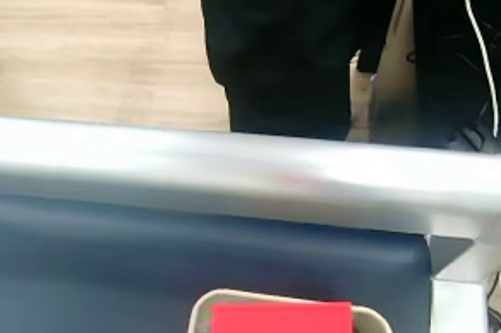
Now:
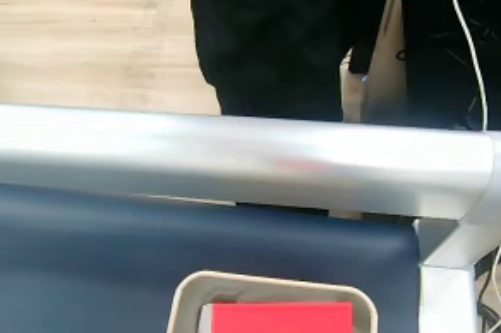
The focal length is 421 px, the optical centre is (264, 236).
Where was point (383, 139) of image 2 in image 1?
[401, 161]
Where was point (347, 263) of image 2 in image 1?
[359, 276]
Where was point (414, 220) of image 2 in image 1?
[427, 235]
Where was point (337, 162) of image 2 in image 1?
[354, 182]
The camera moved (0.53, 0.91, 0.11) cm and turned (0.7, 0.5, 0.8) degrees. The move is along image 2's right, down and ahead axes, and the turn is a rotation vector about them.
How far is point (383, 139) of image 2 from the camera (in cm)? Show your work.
Match in image 1: (401, 161)
Lens distortion: small
With the camera's turn undone = (401, 161) rotated by (-0.7, -0.5, -0.8) degrees = (396, 165)
Parallax in y = 165 - 139 = 26 px
Pixels from centre = 165 - 236 = -71 px
Depth = (focal length * move down - pixels from centre * move ahead) / parallax = (421 * 0.91 - (-71) * 0.11) / 26 = (383.11 - (-7.81)) / 26 = 390.92 / 26 = 15.0 cm
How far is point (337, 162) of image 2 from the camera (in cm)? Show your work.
Match in image 1: (354, 182)
Lens distortion: small
With the camera's turn undone = (354, 182) rotated by (-0.7, -0.5, -0.8) degrees = (349, 186)
Parallax in y = 186 - 162 = 24 px
Pixels from centre = 186 - 236 = -50 px
Depth = (focal length * move down - pixels from centre * move ahead) / parallax = (421 * 0.91 - (-50) * 0.11) / 24 = (383.11 - (-5.5)) / 24 = 388.61 / 24 = 16.2 cm
